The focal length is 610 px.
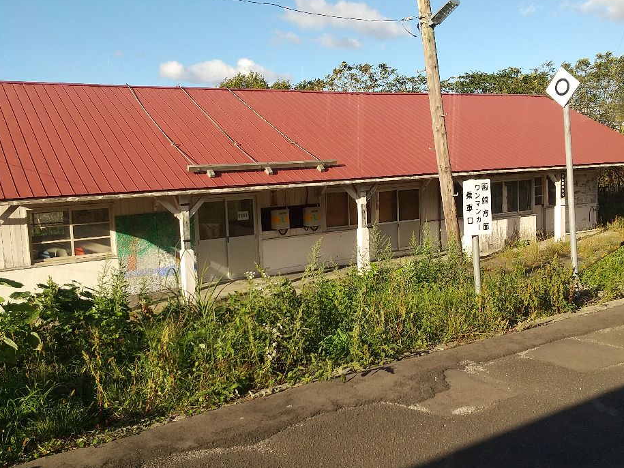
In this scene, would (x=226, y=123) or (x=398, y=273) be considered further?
(x=226, y=123)

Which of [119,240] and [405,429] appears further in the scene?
[119,240]

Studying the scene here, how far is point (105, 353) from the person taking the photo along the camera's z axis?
6.05 meters

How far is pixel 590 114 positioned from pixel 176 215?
31.2 m

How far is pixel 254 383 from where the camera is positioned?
6.33 metres

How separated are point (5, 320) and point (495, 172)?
12534 millimetres

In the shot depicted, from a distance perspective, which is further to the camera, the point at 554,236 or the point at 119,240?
the point at 554,236

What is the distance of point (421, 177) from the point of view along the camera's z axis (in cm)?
1431

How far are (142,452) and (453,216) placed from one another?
8.01 m

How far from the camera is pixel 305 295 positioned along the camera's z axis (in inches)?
282

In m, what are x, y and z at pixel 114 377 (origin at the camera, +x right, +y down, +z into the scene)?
(-1.89, 1.37, 5.88)

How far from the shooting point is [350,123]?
16625mm

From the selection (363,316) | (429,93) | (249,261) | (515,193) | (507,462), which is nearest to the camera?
(507,462)

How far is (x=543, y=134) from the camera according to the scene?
1934 centimetres

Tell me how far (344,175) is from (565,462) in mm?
9263

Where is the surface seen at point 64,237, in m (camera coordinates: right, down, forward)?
(-4.70, 0.07, 11.65)

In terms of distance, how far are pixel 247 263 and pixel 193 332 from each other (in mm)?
7743

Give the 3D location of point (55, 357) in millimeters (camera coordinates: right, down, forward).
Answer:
(-2482, 1191, 5944)

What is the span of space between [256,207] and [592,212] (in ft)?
40.5

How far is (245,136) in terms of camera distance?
14.3 meters

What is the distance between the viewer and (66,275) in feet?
37.9

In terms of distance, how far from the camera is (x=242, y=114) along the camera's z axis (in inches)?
613

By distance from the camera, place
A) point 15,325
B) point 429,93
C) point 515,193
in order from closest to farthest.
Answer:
point 15,325, point 429,93, point 515,193
